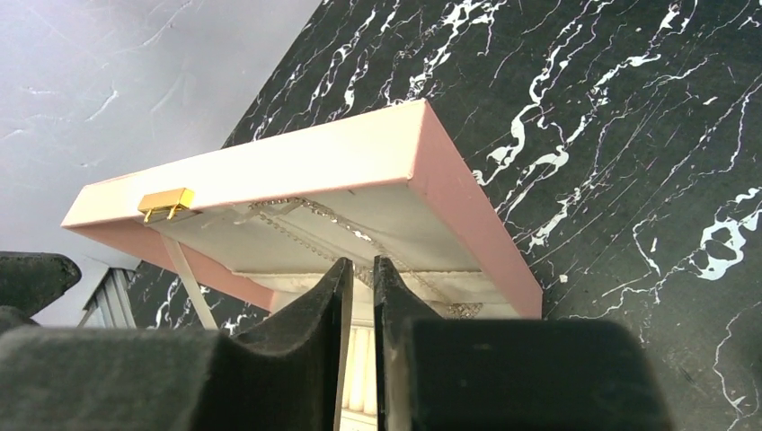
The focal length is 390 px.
I'm trying to figure out where the white fabric strip is compared to the tips of the gripper fingers. Can you give me x, y, z in inches? The axes follow the camera: x right, y down, z forward.
[-5.1, 0.2, 4.2]
